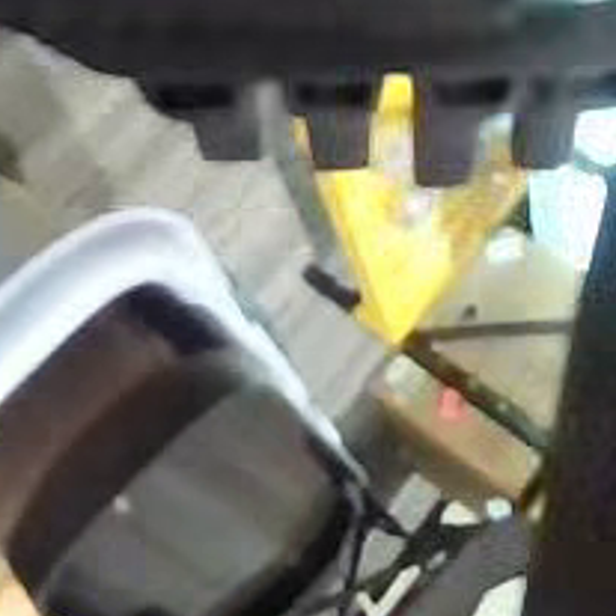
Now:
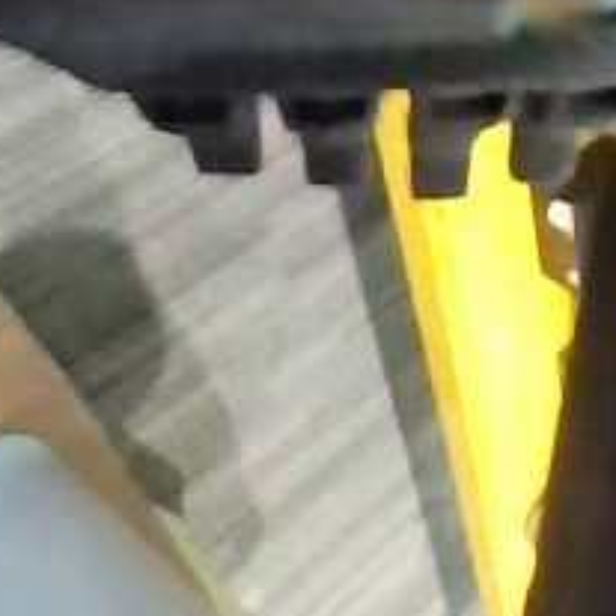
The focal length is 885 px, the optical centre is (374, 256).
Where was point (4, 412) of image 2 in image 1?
out of view
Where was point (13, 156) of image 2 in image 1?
out of view
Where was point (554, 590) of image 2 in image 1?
on the gripper
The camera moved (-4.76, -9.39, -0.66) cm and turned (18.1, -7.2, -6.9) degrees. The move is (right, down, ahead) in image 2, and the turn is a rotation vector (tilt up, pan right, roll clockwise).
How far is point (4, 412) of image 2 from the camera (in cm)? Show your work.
Same point in image 1: out of view, so can't triangulate
Depth by eye ≈ 58.7 cm
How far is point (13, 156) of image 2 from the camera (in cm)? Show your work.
Same point in image 1: out of view, so can't triangulate
Depth by eye ≈ 78.6 cm
